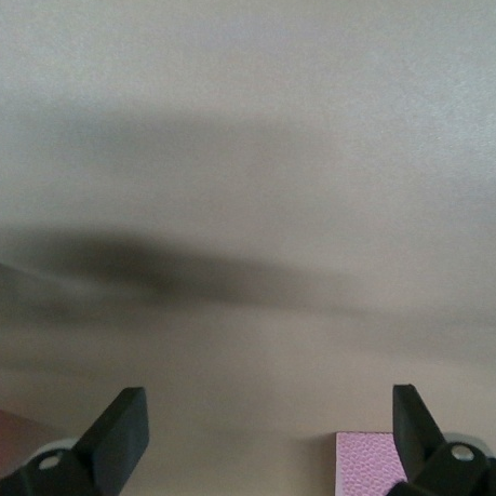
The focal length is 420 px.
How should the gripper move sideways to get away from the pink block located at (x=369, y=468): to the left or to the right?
left
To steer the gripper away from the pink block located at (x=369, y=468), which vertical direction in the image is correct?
up
